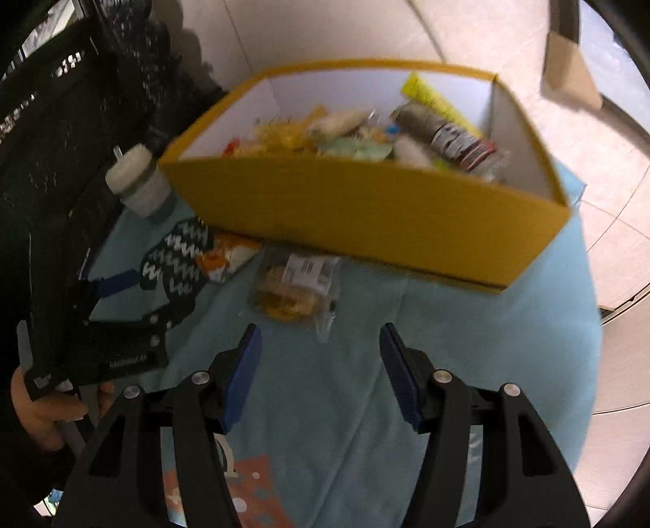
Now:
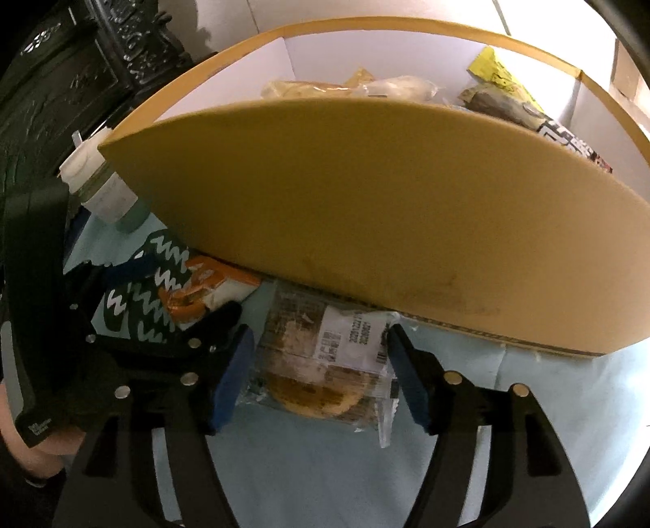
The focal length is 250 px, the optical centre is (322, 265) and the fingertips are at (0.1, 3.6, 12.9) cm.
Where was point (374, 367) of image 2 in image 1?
[318, 287]
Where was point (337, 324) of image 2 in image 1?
[295, 262]
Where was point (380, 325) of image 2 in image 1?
[320, 262]
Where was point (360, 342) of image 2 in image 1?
[308, 272]
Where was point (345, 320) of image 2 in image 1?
[300, 260]
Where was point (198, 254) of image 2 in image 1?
[219, 231]
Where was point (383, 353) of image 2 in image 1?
[322, 279]
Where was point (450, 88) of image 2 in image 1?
[385, 108]
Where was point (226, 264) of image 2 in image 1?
[239, 236]
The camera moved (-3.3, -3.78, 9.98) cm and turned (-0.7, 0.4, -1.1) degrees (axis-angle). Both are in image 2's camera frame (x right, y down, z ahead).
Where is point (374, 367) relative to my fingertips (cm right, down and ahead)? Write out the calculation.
Same point in image 1: (318, 287)
Lens distortion: too large to triangulate
Depth ~ 11.9 cm
Right of the camera ~ 2.7 cm
Down from the camera ~ 5.3 cm
Offset = (right, down, depth) - fingertips = (2.7, 5.3, 11.9) - (0.1, 3.6, 12.9) = (2.6, 1.7, -1.0) cm
Between the fingers? maybe
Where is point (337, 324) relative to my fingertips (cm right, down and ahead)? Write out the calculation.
Same point in image 1: (295, 262)
Lens distortion: small
With the camera's turn undone = (295, 262) rotated by (0.7, -0.4, 1.1) degrees = (293, 258)
Parallax in y = 258 - 324 = -66 px
Pixels from centre = 258 - 265 = -7 px
Depth = (focal length * move down - pixels from centre * move ahead) / parallax = (250 * (-3.78) - (-7) * 9.98) / (-66) = (-945 - (-69.86)) / (-66) = -875.14 / (-66) = 13.3 cm
Right of the camera = (x - centre x) * depth / focal length = (337 - 322) * 13.3 / 250 = 0.8 cm
Down from the camera = (y - centre y) * depth / focal length = (324 - 265) * 13.3 / 250 = 3.1 cm
Offset = (right, down, depth) - fingertips = (0.8, 3.1, 13.3) - (0.1, 3.6, 12.9) = (0.7, -0.5, 0.4) cm
Between the fingers? yes
